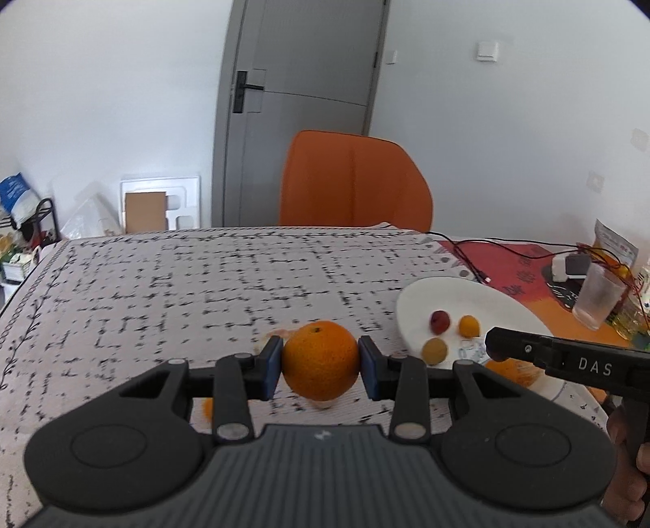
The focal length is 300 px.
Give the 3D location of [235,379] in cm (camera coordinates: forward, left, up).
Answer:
(8.3, 2.6, -3.2)

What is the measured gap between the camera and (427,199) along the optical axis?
2.756 ft

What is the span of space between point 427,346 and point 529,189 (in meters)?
0.830

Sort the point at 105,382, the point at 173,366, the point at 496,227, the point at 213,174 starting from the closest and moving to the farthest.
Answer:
1. the point at 173,366
2. the point at 105,382
3. the point at 496,227
4. the point at 213,174

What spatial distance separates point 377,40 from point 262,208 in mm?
1245

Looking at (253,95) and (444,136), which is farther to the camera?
(253,95)

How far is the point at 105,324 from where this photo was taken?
0.245 m

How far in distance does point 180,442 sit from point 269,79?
1.686 metres

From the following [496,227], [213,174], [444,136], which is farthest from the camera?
[213,174]

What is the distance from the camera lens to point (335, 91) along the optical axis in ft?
4.921

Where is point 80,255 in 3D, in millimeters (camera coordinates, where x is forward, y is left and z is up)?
(341, 357, 24)

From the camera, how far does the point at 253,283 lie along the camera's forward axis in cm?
35.1

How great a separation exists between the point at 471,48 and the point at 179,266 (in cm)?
127.8

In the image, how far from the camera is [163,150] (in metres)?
1.360

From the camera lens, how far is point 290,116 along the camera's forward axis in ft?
4.908

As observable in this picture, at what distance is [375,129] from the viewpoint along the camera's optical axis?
1.612 metres

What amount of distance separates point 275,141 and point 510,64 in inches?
48.64

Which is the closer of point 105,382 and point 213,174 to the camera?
point 105,382

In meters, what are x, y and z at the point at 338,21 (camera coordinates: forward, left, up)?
(1.268, -0.088, 1.408)

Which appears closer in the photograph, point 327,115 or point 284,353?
point 284,353

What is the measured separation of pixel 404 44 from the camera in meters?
1.236

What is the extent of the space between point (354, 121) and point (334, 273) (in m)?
1.532

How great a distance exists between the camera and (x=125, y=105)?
1149 mm
